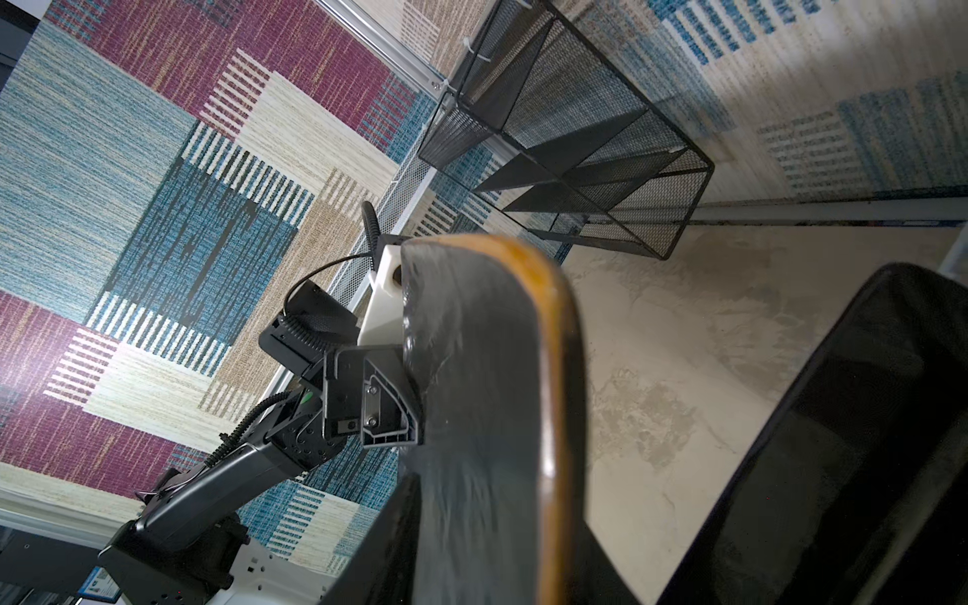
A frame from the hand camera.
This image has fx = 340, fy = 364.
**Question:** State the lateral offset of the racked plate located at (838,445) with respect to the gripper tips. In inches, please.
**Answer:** right by 5.3 in

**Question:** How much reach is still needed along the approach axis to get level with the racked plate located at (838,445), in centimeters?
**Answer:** 3.0 cm

